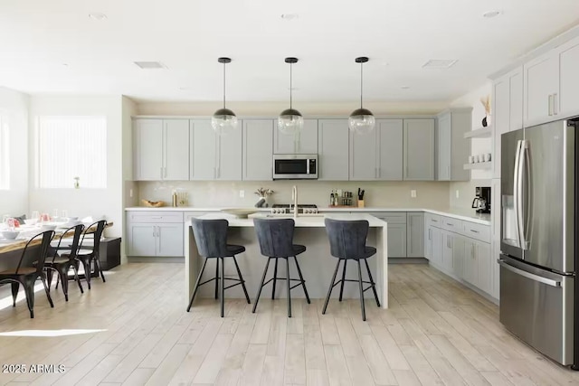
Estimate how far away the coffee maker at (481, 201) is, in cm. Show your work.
Edges: (481, 186), (481, 213)
Real span ≈ 35.7 cm
Span in pixels = 213 - 186 = 27 px
Focal length ≈ 390 px
Distance from the camera = focal length · real span / span in pixels = 390 · 35.7 / 27 = 515.7 cm
